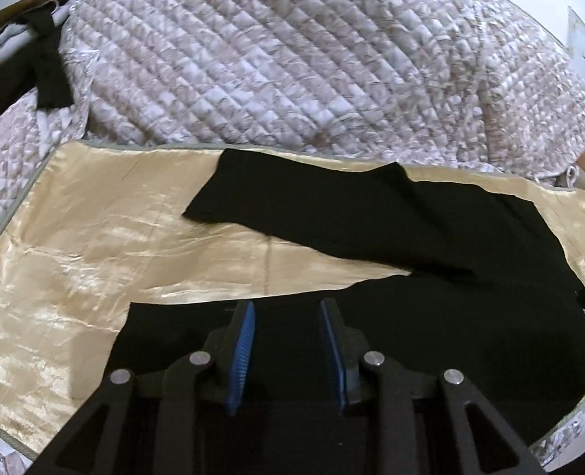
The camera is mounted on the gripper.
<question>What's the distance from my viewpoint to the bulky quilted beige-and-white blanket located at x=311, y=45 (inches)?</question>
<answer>approx. 14.9in</answer>
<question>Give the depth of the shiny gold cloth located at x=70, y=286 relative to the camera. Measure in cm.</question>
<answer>approx. 21.6cm</answer>
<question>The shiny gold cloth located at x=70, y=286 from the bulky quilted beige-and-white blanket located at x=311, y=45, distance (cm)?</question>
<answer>approx. 50.0cm</answer>
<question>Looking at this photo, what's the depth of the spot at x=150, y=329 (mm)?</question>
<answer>approx. 200mm</answer>
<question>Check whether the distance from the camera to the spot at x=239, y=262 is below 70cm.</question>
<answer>yes</answer>
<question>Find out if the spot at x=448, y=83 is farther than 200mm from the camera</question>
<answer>yes</answer>
